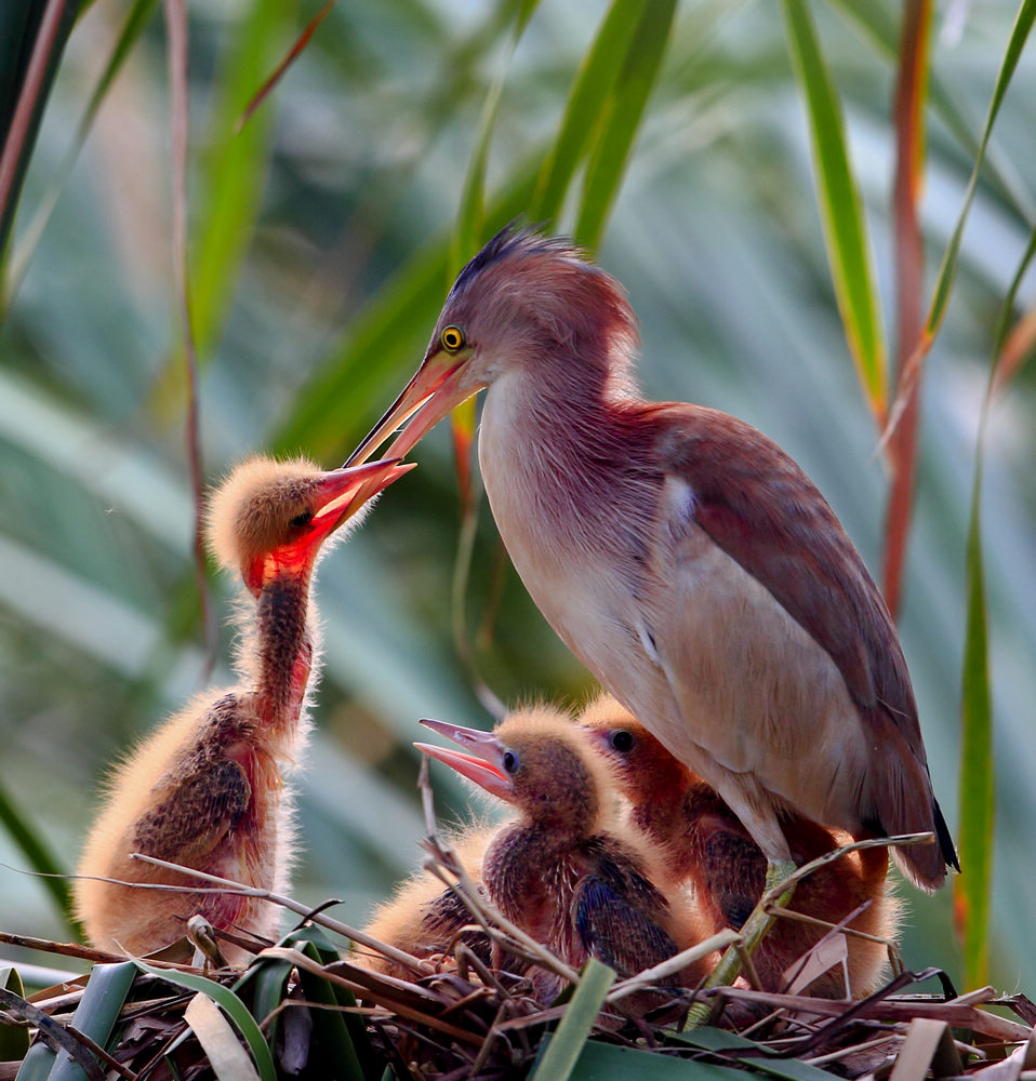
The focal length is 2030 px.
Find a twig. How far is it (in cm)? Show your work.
Location: (283, 904)
Edges: (131, 855), (433, 969)
Size in pixels = sqrt((433 - 131)^2 + (969 - 855)^2) = 323 px
Real size: about 10.0 cm
Distance = focal length * real size / size in pixels = 2030 * 10.0 / 323 = 62.8 cm
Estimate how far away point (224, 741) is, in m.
0.741
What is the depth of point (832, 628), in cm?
73.2
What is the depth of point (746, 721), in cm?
71.5
